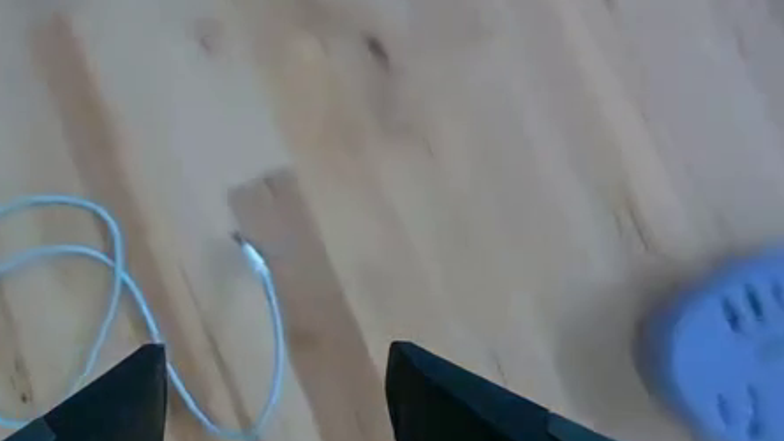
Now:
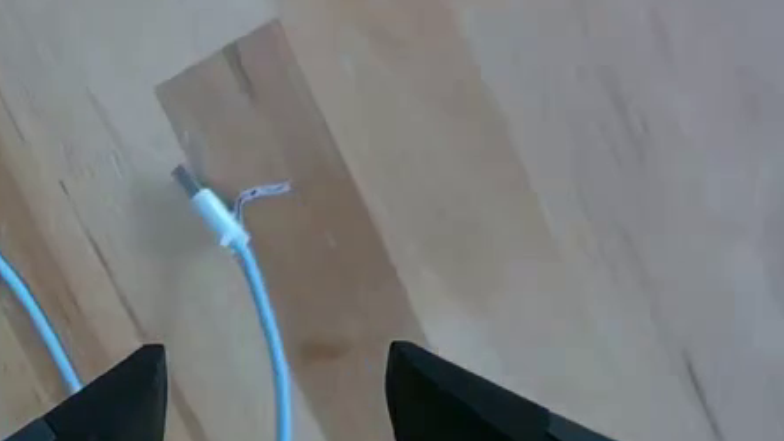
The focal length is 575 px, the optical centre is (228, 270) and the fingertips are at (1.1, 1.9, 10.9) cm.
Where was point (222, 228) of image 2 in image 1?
[255, 263]
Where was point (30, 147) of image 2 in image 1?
[154, 215]
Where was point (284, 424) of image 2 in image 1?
[278, 375]
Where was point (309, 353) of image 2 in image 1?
[296, 335]
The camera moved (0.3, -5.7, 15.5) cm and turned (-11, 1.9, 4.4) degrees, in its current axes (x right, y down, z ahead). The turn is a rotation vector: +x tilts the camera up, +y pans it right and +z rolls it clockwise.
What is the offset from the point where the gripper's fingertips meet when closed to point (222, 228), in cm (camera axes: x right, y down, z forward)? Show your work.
In image 1: (255, 263)
Lens distortion: small
With the camera's turn undone = (255, 263) rotated by (11, -1.9, -4.4) degrees = (231, 150)
Shift in y = 150 - 228 = -78 px
Pixels from centre = 150 - 270 = -120 px
Depth = (focal length * move down - pixels from centre * move ahead) / shift = (575 * (-5.7) - (-120) * 15.5) / (-78) = (-3277.5 - (-1860)) / (-78) = -1417.5 / (-78) = 18.2 cm
Right of the camera = (x - centre x) * depth / focal length = (222 - 228) * 18.2 / 575 = -0.2 cm
Down from the camera = (y - centre y) * depth / focal length = (228 - 270) * 18.2 / 575 = -1.3 cm
Offset = (right, down, depth) - fingertips = (-0.2, -1.3, 18.2) - (1.1, 1.9, 10.9) = (-1.3, -3.2, 7.3) cm
Between the fingers? no
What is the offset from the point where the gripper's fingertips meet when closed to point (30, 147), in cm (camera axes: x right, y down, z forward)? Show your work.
In image 1: (154, 215)
Lens distortion: small
With the camera's turn undone = (154, 215) rotated by (11, -1.9, -4.4) degrees = (123, 107)
Shift in x = 123 - 30 = 93 px
Pixels from centre = 123 - 228 = -105 px
Depth = (focal length * move right - pixels from centre * move ahead) / shift = (575 * 0.3 - (-105) * 15.5) / 93 = (172.5 - (-1627.5)) / 93 = 1800 / 93 = 19.4 cm
Right of the camera = (x - centre x) * depth / focal length = (30 - 228) * 19.4 / 575 = -6.7 cm
Down from the camera = (y - centre y) * depth / focal length = (147 - 270) * 19.4 / 575 = -4.1 cm
Offset = (right, down, depth) - fingertips = (-6.7, -4.1, 19.4) - (1.1, 1.9, 10.9) = (-7.8, -6.0, 8.5) cm
Between the fingers? no
